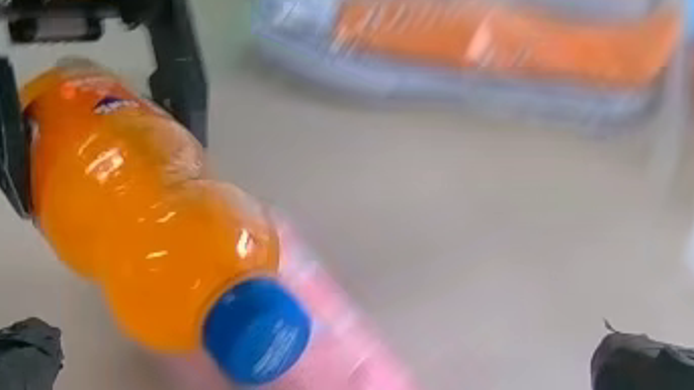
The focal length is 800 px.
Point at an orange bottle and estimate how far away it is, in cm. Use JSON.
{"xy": [177, 243], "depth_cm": 22.2}
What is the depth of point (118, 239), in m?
0.233
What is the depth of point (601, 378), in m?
0.098
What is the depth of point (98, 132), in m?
0.252
